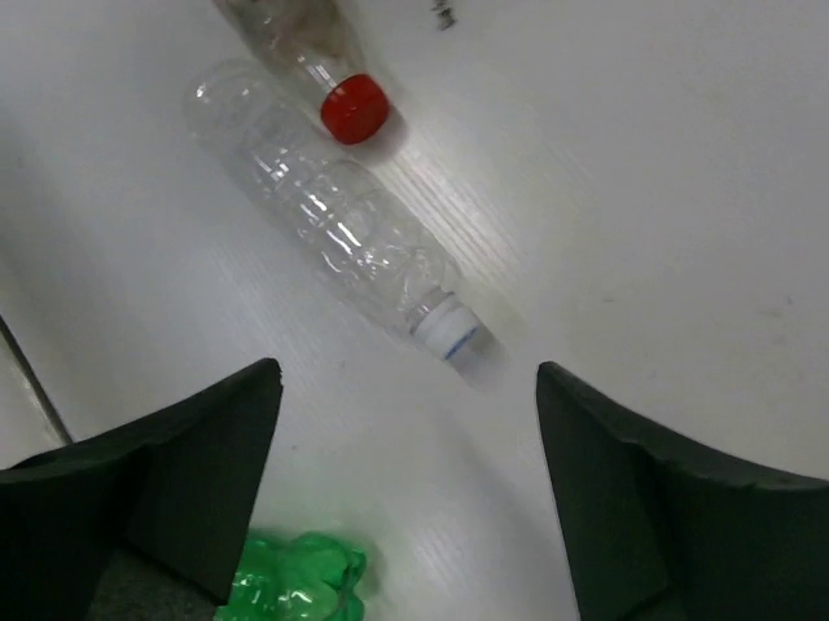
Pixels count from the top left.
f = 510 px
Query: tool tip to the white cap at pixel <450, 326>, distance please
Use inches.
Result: About 4.4 in from the white cap at pixel <450, 326>.
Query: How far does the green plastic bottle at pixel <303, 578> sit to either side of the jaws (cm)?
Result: 6.2 cm left, approximately.
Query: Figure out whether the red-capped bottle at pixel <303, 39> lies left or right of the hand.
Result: Left for the red-capped bottle at pixel <303, 39>.
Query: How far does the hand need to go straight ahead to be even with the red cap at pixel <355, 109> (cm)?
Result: 19.1 cm from the fingertips.
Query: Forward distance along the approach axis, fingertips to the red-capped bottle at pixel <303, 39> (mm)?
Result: 261 mm ahead.
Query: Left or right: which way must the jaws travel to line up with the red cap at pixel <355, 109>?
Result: Should be left.
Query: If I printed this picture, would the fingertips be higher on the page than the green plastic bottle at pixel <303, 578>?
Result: Yes.
